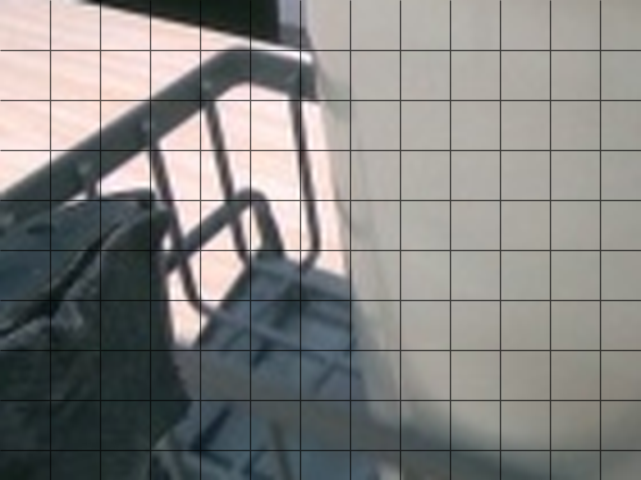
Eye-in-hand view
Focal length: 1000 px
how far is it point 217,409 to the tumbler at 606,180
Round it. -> 7 inches
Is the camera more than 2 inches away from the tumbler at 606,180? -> yes
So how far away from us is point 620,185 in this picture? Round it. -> 4 inches
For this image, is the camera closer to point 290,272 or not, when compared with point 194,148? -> yes
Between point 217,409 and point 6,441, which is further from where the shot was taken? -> point 217,409
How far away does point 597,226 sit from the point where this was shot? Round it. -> 5 inches
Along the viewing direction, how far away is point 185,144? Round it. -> 18 inches
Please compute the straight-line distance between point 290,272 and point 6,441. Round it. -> 9 inches
